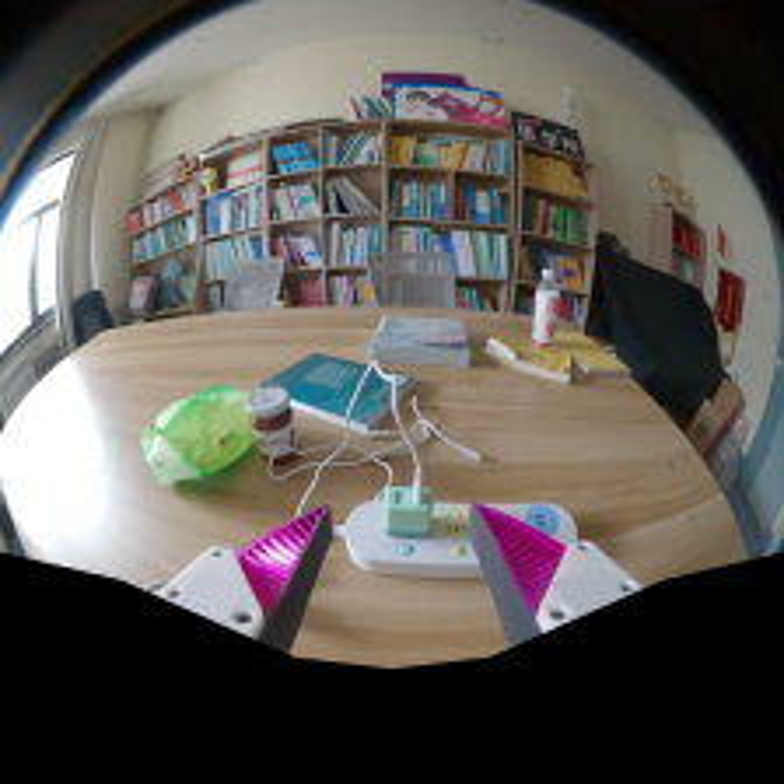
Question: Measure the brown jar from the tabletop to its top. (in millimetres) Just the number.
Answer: 90

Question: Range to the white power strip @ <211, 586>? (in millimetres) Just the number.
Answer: 69

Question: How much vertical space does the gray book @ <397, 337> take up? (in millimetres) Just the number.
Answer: 46

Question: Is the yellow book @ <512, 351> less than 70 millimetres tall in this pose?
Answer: yes

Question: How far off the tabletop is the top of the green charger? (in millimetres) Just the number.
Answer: 73

